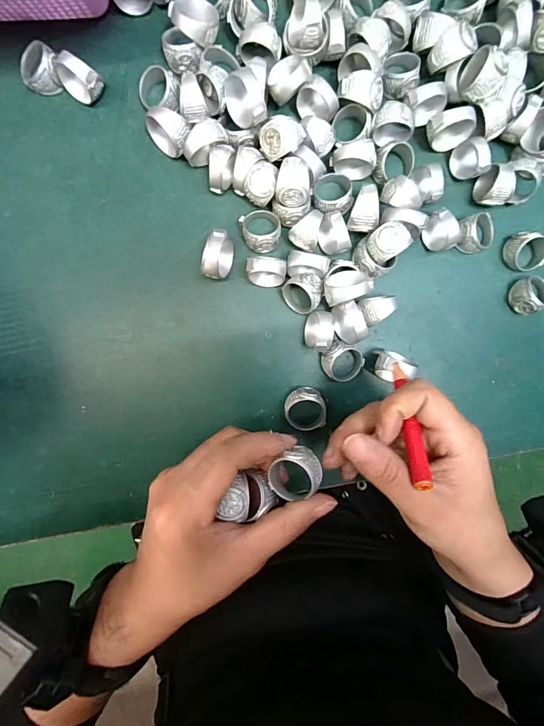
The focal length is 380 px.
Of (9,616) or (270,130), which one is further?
(270,130)

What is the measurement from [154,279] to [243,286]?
0.191 feet

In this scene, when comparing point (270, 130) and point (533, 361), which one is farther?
point (533, 361)

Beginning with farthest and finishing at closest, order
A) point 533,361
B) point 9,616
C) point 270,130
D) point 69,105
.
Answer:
1. point 533,361
2. point 69,105
3. point 270,130
4. point 9,616

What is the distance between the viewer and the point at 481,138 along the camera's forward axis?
0.23 meters

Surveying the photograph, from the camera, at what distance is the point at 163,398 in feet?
0.83

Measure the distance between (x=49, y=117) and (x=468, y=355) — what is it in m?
0.31

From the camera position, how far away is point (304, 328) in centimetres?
25.1

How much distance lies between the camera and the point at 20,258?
0.24 meters

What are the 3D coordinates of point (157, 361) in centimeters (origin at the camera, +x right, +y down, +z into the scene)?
(-7.6, -0.1, 25.1)

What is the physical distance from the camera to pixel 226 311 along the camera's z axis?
25.1 cm

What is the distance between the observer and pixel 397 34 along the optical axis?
226 mm

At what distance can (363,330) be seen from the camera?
23.2 cm

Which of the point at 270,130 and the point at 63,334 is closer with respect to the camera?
the point at 270,130

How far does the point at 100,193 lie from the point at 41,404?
0.14 meters

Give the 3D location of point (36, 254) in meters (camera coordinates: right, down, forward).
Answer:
(-0.151, -0.070, 0.243)

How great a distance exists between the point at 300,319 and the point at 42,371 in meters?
0.17

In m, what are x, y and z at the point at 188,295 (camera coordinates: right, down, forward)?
(-0.055, -0.044, 0.249)

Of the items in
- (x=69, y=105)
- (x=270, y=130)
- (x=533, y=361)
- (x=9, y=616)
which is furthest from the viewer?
(x=533, y=361)

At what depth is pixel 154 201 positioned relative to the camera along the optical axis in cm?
24.5

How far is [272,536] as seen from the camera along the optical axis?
17.8cm

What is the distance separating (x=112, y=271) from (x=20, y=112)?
0.11 metres

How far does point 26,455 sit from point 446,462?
0.843 ft
